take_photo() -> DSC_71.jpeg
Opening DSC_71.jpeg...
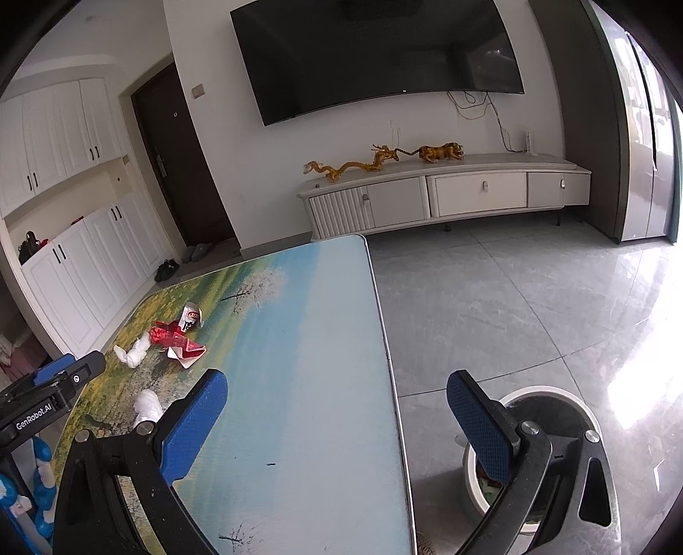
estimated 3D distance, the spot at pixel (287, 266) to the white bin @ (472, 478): 0.452 m.
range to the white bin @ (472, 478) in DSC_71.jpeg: 0.260 m.
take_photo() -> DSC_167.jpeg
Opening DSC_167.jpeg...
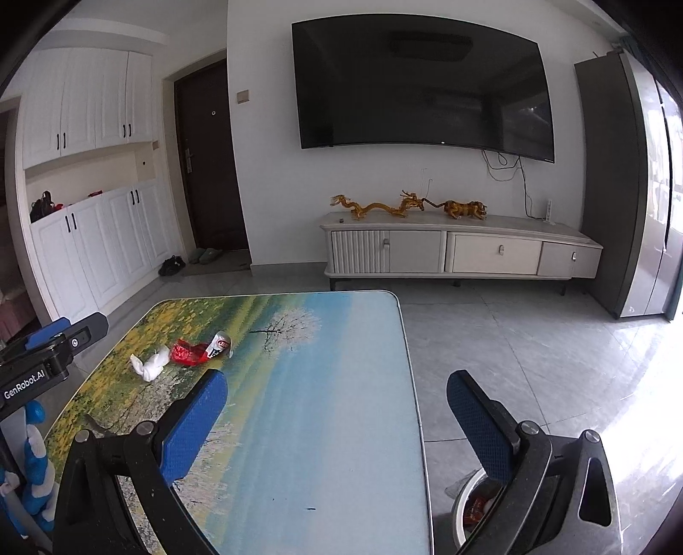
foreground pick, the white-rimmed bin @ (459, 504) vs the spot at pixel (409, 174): The white-rimmed bin @ (459, 504).
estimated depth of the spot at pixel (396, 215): 1.346 m.
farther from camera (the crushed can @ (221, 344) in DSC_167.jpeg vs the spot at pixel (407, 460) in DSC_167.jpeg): The crushed can @ (221, 344) in DSC_167.jpeg.
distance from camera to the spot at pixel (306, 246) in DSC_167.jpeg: 1.658 m.
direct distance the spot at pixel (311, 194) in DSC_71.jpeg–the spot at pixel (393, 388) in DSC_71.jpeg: 1.170 m.
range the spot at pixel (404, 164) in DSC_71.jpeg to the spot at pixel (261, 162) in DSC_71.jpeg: 0.831 m.
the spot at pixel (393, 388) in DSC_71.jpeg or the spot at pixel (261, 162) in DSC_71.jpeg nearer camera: The spot at pixel (393, 388) in DSC_71.jpeg.
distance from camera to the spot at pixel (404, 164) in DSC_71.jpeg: 1.240 m.
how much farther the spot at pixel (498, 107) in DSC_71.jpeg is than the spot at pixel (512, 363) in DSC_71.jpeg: 0.391 m.
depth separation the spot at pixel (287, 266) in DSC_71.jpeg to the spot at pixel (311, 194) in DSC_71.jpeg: 0.758 m.
